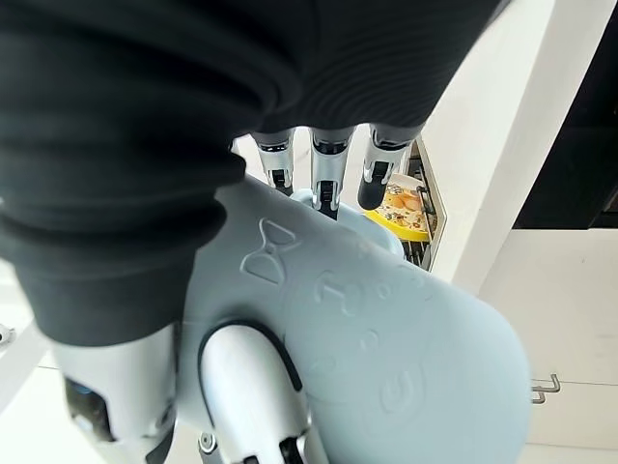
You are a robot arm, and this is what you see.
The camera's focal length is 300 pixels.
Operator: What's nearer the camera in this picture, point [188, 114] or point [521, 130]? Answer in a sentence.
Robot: Point [188, 114] is closer.
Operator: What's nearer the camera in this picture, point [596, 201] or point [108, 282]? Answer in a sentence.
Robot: Point [108, 282] is closer.
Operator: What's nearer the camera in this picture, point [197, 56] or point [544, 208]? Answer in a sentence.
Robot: Point [197, 56] is closer.
